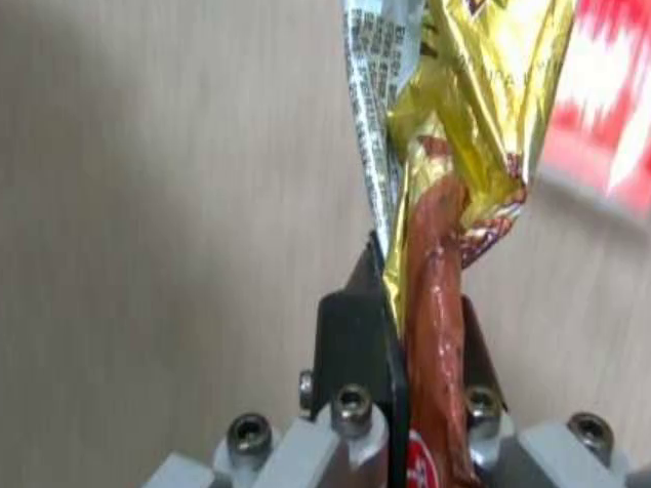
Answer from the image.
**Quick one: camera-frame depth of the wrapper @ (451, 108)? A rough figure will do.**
12 cm

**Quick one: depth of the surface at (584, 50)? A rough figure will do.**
22 cm

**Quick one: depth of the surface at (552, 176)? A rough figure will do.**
21 cm

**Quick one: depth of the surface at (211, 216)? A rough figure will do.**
25 cm

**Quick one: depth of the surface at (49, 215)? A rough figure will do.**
26 cm

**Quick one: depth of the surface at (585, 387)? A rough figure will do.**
19 cm

